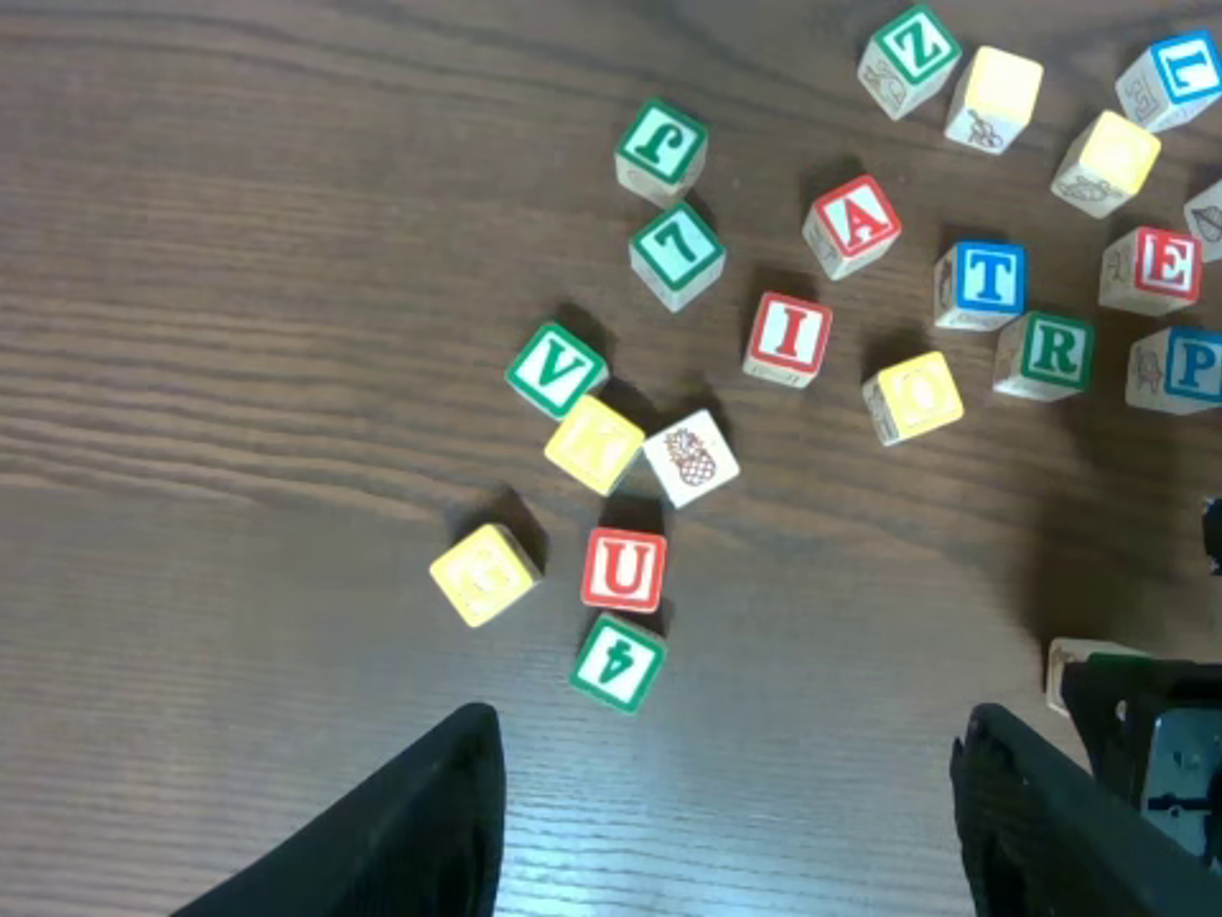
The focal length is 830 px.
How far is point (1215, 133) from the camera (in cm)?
40.1
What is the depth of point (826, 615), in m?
0.364
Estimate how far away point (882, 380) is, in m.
0.344
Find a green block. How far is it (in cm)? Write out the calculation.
Position in the image: (622, 666)
Edges: (601, 698), (637, 625)
Size in pixels = √((637 - 601)² + (698 - 625)²) = 81 px
Real size ≈ 3.2 cm
Depth = focal length · real size / size in pixels = 830 · 3.2 / 81 = 32.8 cm
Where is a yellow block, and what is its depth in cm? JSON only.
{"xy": [487, 574], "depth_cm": 32.5}
